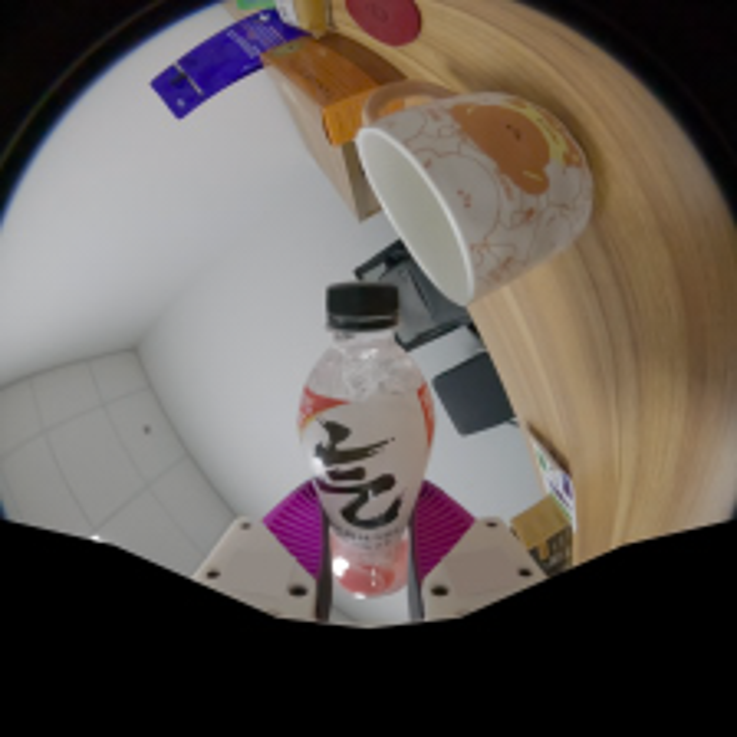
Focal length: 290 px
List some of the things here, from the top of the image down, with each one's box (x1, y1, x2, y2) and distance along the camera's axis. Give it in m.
- white ceramic mug: [355, 79, 592, 306], 0.069 m
- black office chair: [355, 240, 513, 434], 1.304 m
- brown cardboard box: [510, 497, 572, 576], 0.382 m

